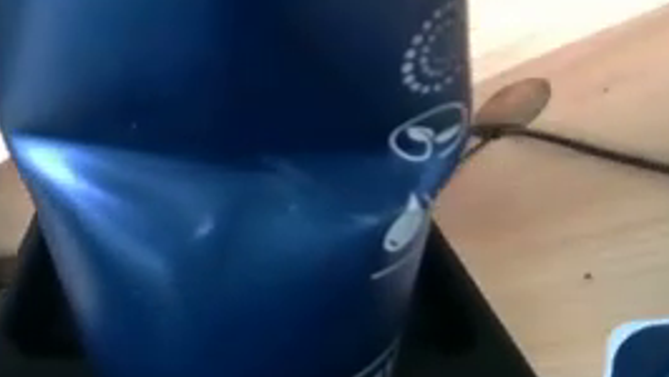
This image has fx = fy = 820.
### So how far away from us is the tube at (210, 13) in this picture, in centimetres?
5.1 cm

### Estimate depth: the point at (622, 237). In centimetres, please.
40.0 cm

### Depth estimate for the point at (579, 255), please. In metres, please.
0.407 m

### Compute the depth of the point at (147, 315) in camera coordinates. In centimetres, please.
6.1 cm

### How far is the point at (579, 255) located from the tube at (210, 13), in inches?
14.8 in

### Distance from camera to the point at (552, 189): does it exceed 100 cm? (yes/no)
no

